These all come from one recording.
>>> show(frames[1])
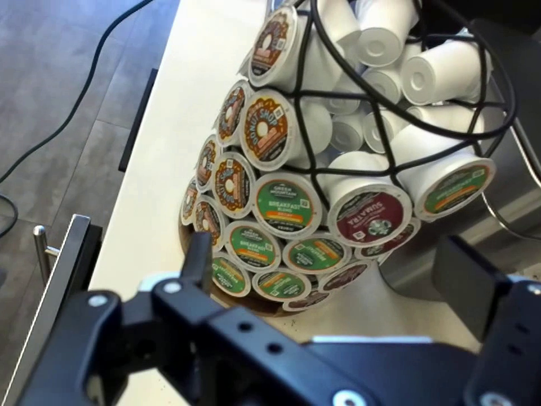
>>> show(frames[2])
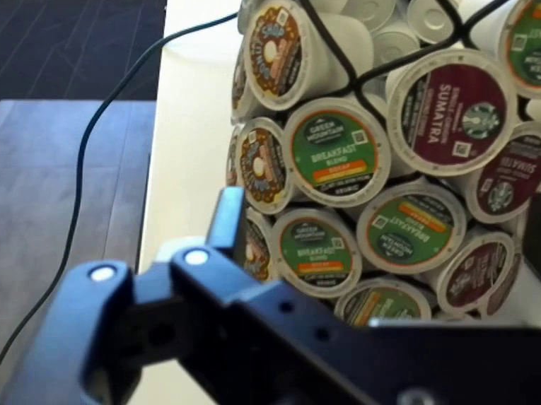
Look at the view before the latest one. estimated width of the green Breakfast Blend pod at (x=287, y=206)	5 cm
